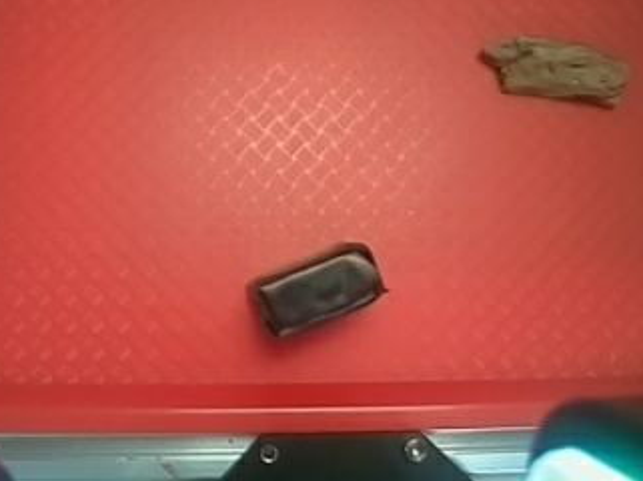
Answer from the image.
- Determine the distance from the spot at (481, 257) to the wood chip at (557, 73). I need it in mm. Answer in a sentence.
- The distance is about 89 millimetres.
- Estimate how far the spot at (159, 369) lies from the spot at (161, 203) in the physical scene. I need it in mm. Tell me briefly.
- Around 74 millimetres, point to point.
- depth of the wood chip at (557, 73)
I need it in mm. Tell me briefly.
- Looks like 300 millimetres.
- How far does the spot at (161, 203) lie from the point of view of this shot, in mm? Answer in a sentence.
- It's roughly 295 millimetres from the lens.
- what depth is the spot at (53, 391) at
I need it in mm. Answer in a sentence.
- It's 283 millimetres away.
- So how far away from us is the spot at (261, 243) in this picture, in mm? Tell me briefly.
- Close to 297 millimetres.
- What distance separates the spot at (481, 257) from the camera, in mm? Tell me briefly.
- Roughly 303 millimetres from the viewpoint.
